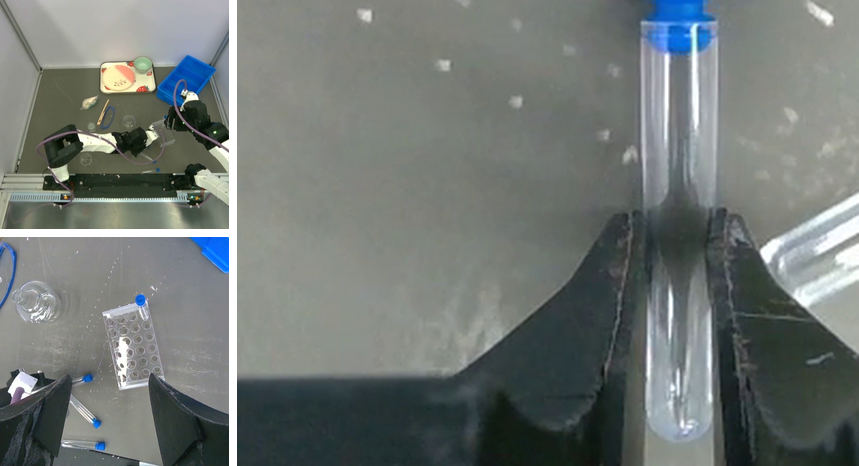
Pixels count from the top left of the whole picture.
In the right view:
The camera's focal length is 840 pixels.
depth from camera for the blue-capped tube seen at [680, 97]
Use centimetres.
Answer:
The camera is 13.8 cm from the blue-capped tube seen at [680, 97].
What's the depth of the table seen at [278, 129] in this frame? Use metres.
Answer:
Looks like 0.156 m.
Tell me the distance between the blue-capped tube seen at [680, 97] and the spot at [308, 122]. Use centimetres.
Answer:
Close to 6.6 cm.
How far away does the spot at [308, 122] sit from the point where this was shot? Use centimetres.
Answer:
It's roughly 15.5 cm from the lens.
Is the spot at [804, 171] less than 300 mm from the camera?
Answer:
Yes
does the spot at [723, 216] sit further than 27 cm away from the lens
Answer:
No
